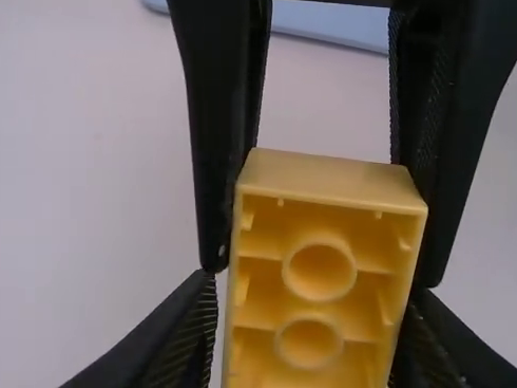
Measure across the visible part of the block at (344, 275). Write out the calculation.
True span ≈ 3.2 cm
Edge pixels: (230, 267), (410, 281)
Span in pixels = √((410 - 230)² + (281 - 267)²) = 181 px
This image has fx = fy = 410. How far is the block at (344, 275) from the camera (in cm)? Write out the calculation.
Depth = focal length · true span / span in pixels = 410 · 3.2 / 181 = 7.2 cm
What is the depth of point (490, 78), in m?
0.065
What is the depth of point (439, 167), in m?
0.069
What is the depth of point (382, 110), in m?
0.419
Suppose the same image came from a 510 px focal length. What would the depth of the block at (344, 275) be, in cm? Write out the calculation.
Depth = focal length · true span / span in pixels = 510 · 3.2 / 181 = 9.0 cm
